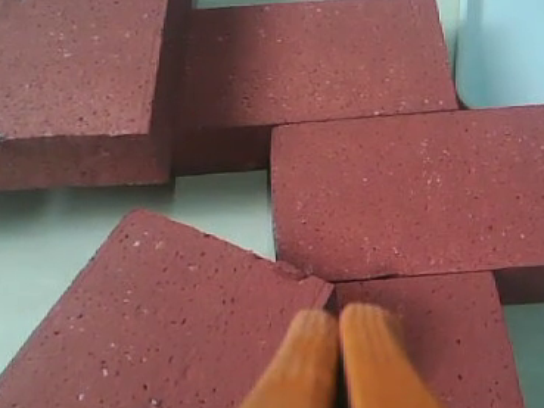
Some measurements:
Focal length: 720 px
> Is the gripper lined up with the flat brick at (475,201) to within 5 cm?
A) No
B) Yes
A) No
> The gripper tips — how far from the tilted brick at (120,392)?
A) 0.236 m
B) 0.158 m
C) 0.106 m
A) 0.236 m
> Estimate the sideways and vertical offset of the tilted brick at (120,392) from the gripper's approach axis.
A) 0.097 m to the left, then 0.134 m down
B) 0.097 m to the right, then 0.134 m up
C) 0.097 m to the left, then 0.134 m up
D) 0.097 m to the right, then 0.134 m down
A) 0.097 m to the left, then 0.134 m down
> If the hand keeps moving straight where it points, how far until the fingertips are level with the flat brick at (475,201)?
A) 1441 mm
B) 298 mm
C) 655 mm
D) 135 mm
B) 298 mm
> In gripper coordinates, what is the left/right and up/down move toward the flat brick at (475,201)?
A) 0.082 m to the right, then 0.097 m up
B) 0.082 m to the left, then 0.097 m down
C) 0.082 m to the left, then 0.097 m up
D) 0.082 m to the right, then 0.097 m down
D) 0.082 m to the right, then 0.097 m down
